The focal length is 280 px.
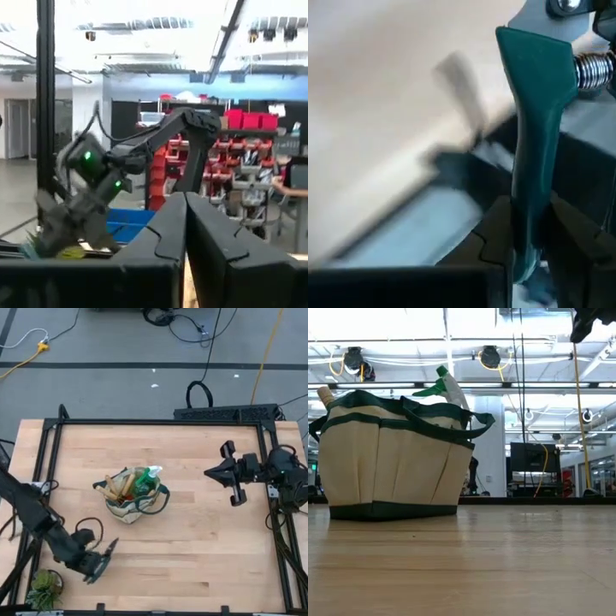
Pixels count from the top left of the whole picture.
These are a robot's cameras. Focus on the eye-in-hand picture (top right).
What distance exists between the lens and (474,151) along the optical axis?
281mm

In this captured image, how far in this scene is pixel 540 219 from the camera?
3.41 inches

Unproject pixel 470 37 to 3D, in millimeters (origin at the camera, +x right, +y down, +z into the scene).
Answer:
(7, -86, 207)

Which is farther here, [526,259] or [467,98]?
[467,98]

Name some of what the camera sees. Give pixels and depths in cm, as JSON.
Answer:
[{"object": "shears", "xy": [524, 224], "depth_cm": 8.6}]

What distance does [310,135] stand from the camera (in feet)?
0.589

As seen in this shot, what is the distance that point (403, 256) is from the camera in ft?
0.991

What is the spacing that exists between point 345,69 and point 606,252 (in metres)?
0.165

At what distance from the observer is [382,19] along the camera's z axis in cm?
16.7

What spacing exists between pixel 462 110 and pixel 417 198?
3.65 inches

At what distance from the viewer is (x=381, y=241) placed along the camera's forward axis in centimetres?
26.9

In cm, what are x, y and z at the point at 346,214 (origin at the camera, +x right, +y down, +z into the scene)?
(-8.9, 4.7, 22.8)

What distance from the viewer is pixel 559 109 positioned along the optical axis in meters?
0.076

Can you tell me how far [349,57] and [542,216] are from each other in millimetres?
142

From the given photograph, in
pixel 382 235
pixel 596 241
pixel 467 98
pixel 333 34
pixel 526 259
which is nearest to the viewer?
pixel 596 241

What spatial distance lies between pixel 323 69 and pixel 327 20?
0.026 metres

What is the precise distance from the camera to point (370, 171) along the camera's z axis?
8.65 inches

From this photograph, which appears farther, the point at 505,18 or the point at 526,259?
the point at 505,18
